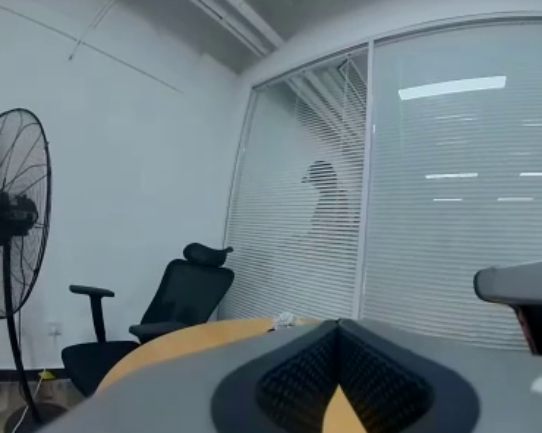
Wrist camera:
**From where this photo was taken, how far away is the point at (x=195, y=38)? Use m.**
1.73

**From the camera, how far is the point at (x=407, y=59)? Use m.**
0.92

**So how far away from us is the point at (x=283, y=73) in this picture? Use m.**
1.63

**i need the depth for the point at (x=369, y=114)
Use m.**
1.04

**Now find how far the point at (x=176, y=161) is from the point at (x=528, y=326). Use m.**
1.94

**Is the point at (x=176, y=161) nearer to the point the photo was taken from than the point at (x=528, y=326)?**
no

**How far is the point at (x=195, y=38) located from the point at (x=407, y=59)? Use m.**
1.84

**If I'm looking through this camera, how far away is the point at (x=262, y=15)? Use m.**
1.96

